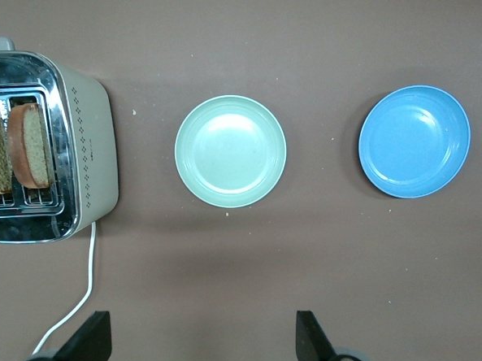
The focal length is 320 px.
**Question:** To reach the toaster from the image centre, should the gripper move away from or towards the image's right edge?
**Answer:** away from

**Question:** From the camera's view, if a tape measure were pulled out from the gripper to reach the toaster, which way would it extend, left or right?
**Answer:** left

